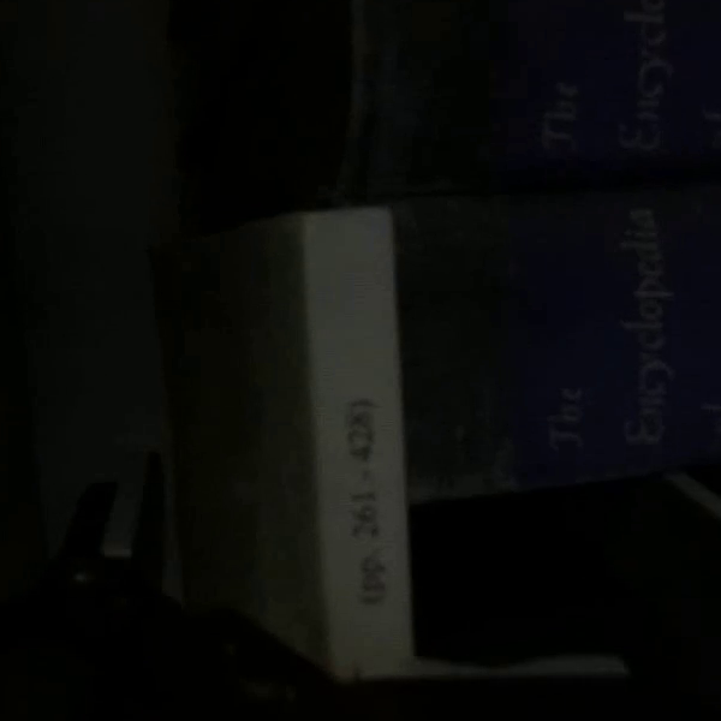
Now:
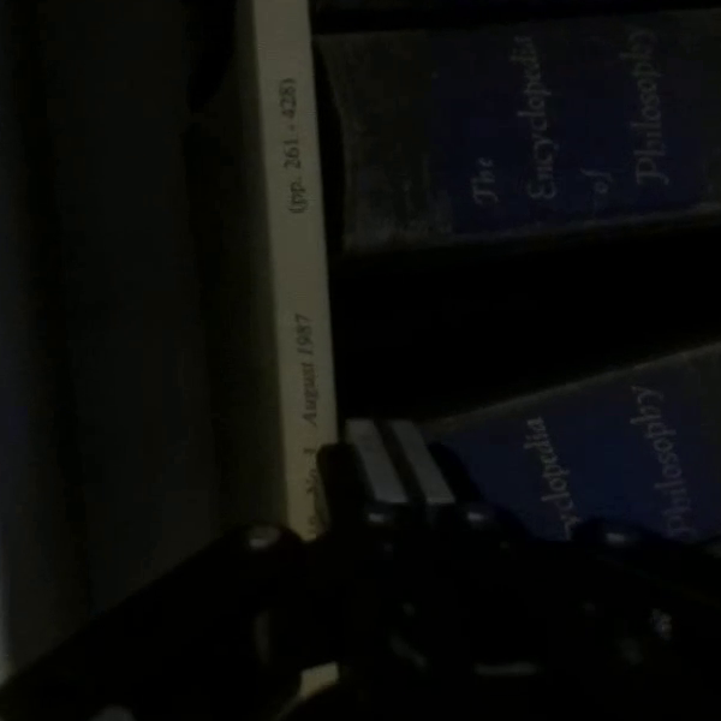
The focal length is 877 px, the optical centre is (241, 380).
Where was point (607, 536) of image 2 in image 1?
on the gripper
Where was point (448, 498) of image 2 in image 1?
on the gripper
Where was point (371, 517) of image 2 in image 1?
on the gripper
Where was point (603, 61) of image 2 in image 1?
out of view
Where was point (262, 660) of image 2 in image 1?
on the gripper
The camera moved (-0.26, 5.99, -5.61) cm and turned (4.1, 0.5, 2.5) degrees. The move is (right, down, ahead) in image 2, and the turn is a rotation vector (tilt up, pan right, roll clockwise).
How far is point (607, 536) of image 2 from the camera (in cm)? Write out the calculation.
Match in image 1: it moves with the camera, so can't triangulate
Estimated depth ≈ 12.3 cm
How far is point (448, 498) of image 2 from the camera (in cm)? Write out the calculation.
Match in image 1: it moves with the camera, so can't triangulate
Estimated depth ≈ 13.7 cm
